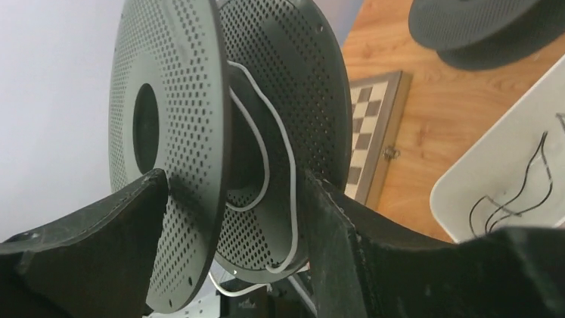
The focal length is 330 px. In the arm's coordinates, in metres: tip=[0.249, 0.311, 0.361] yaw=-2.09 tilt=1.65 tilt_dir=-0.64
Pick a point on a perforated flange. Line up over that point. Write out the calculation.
Perforated flange: at (169, 113)
Going straight down, the gripper lands at: (230, 176)
Error right in the picture ~ 0.002 m
Error up in the picture ~ 0.021 m
Picture right, in the arm's axes = (cos(yaw), sin(yaw)) = (cos(-2.09), sin(-2.09)) = (-0.496, -0.868)
Picture up, in the arm's axes = (-sin(yaw), cos(yaw)) = (0.868, -0.496)
Move = error right * picture right + error up * picture up = 0.002 * (-0.496, -0.868) + 0.021 * (0.868, -0.496) = (0.017, -0.012) m
New position = tip + move = (0.249, 0.311) + (0.017, -0.012) = (0.266, 0.299) m
Length of the move = sqrt(0.017**2 + (-0.012)**2) = 0.021 m
Lined up already (within 0.02 m)? 0.021 >= 0.02, so no
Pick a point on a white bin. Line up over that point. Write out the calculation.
White bin: at (488, 172)
Going straight down, the gripper lands at: (230, 176)
Error right in the picture ~ 0.017 m
Error up in the picture ~ 0.134 m
Picture right, in the arm's axes = (cos(yaw), sin(yaw)) = (cos(-2.09), sin(-2.09)) = (-0.496, -0.868)
Picture up, in the arm's axes = (-sin(yaw), cos(yaw)) = (0.868, -0.496)
Move = error right * picture right + error up * picture up = 0.017 * (-0.496, -0.868) + 0.134 * (0.868, -0.496) = (0.108, -0.081) m
New position = tip + move = (0.249, 0.311) + (0.108, -0.081) = (0.357, 0.230) m
Length of the move = sqrt(0.108**2 + (-0.081)**2) = 0.135 m
Lined up already (within 0.02 m)? 0.135 >= 0.02, so no
